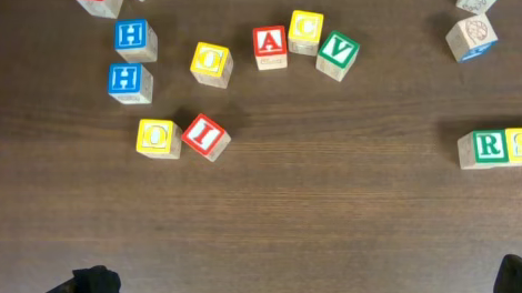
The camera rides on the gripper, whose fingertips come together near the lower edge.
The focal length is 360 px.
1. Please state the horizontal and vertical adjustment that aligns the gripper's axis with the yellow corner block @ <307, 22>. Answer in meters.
0.011 meters right, then 0.036 meters up
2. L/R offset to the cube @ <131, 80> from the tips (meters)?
0.153 meters left
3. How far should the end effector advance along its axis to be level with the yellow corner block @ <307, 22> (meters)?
0.297 meters
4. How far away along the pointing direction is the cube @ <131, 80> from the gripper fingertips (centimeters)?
26.0 centimeters
